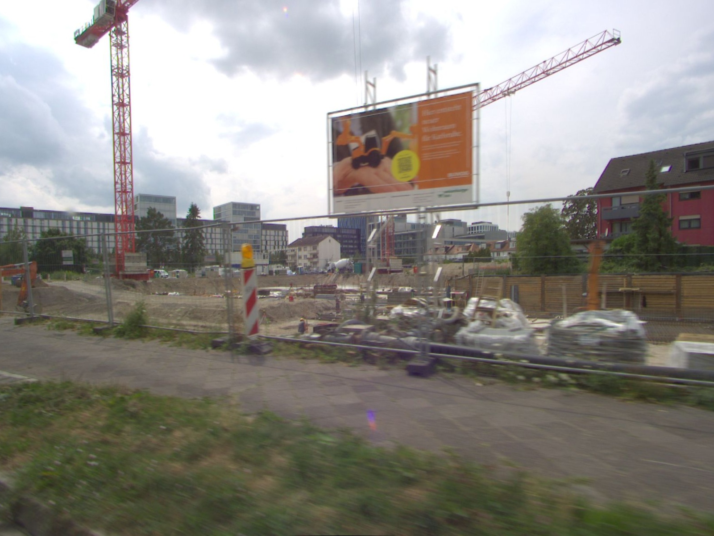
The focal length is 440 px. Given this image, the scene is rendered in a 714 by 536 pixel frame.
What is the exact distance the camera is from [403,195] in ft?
27.9

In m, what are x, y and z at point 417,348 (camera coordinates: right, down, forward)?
(0.79, 1.01, 5.77)

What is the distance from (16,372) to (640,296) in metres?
38.0

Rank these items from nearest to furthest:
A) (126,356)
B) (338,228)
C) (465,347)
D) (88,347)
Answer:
(465,347)
(338,228)
(126,356)
(88,347)

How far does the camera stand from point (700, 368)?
5.26 m

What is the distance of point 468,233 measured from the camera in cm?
523

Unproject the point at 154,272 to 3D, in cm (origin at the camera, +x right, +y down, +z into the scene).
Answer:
(-3625, 69, 7703)

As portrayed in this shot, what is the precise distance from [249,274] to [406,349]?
8.99 ft

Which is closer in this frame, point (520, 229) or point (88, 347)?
point (88, 347)

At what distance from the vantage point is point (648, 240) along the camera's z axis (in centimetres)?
3529

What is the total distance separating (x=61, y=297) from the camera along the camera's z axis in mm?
47885

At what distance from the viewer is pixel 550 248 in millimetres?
37662

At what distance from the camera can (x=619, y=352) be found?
229 inches

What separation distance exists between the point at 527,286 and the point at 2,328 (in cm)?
3580

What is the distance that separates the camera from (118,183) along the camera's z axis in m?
70.0

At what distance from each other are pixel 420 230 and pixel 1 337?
8.52 m

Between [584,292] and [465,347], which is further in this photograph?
[584,292]

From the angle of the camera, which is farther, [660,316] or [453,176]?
[660,316]

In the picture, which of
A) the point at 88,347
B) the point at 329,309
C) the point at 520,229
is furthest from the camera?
the point at 329,309

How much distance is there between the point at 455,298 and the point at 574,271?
387 inches

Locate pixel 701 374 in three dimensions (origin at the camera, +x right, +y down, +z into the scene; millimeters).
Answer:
(3980, 1179, 5208)

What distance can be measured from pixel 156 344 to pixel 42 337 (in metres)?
2.73

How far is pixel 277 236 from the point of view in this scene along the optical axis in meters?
6.72
